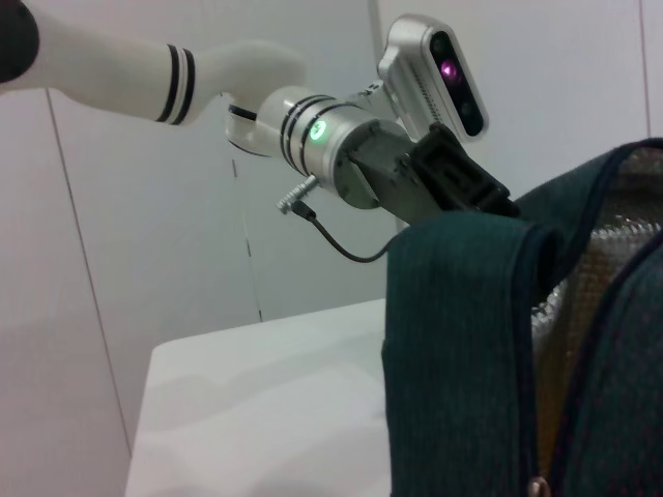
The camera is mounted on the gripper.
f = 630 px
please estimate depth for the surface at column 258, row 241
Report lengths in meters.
1.51 meters

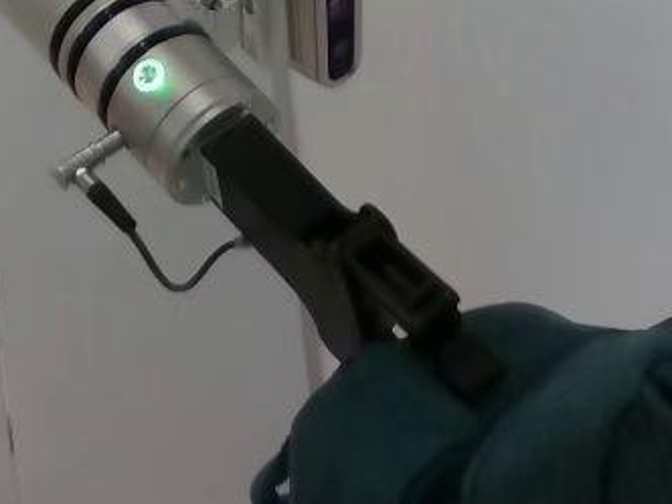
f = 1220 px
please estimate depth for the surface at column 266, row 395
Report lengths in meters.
1.57 meters

